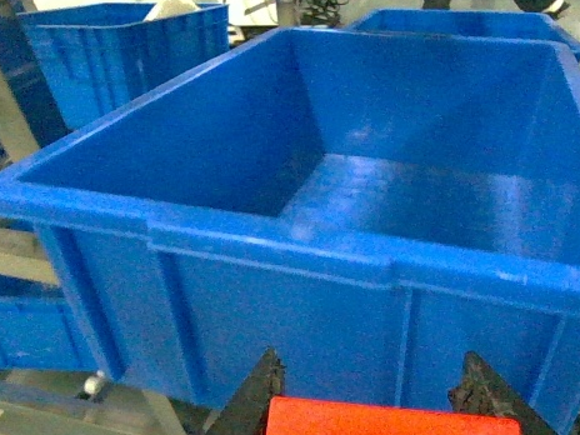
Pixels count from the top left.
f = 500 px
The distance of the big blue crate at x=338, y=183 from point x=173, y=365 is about 39 centimetres.
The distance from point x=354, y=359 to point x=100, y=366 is 20 centimetres.
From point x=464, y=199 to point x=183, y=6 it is 70 centimetres.
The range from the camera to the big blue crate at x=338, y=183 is 66 centimetres.
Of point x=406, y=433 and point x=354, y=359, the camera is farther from point x=354, y=359.
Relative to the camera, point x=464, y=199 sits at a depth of 60 centimetres.
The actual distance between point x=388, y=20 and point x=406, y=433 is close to 102 centimetres.
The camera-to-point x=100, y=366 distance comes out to 36 centimetres.
